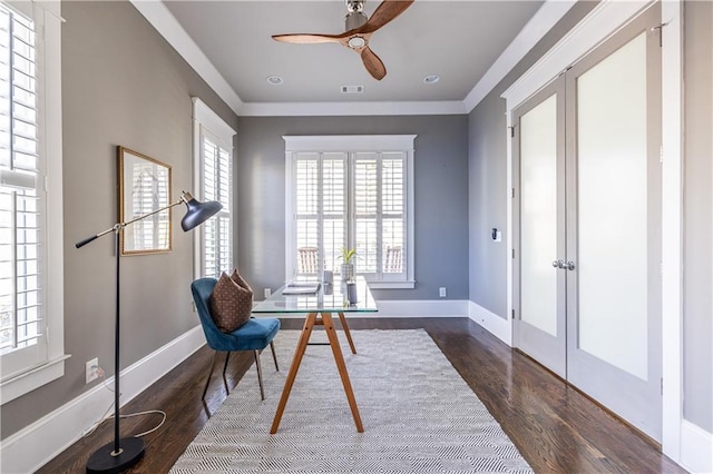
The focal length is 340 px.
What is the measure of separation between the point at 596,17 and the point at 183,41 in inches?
131

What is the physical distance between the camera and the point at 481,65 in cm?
373

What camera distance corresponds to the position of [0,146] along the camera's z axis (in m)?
1.53

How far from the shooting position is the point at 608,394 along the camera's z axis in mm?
2234

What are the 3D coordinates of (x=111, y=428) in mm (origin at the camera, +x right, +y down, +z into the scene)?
(-1495, 1175, 2053)

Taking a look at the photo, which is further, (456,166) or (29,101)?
(456,166)

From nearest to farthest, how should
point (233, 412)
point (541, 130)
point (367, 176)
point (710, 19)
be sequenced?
point (710, 19) < point (233, 412) < point (541, 130) < point (367, 176)

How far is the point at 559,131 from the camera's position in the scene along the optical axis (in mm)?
2752

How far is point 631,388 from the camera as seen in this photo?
2061mm

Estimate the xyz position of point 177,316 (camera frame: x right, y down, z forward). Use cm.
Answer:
(-165, 74, 310)

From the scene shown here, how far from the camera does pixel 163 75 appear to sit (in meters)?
2.89

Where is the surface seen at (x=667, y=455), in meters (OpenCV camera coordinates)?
(1.64, 1.15, 1.77)

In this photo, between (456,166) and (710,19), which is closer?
(710,19)

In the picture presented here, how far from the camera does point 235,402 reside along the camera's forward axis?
2.34 m

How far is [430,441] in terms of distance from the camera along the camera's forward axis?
1.90 metres

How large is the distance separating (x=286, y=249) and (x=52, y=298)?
3.06m

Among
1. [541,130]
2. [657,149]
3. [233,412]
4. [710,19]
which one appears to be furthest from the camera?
[541,130]

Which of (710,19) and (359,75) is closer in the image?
(710,19)

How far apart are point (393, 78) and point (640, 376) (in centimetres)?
360

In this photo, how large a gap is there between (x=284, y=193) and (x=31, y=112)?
317cm

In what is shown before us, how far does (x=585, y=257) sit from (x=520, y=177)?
3.86 ft

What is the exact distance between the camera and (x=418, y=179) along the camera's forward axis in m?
4.81

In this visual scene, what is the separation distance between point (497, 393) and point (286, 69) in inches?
148
